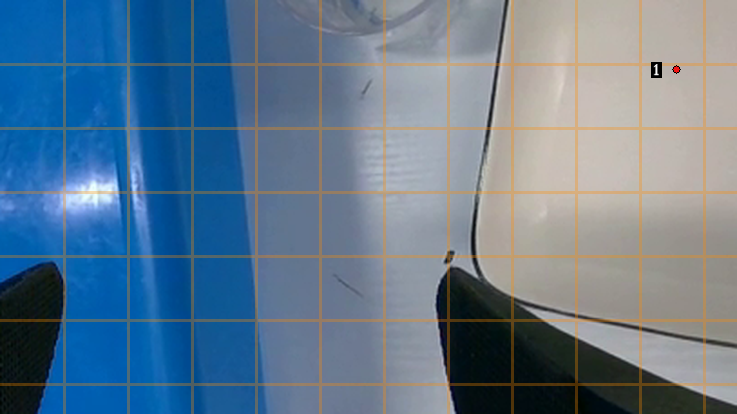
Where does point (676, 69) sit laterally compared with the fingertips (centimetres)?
17.5 to the right
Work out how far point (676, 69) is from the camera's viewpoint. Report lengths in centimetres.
29.8
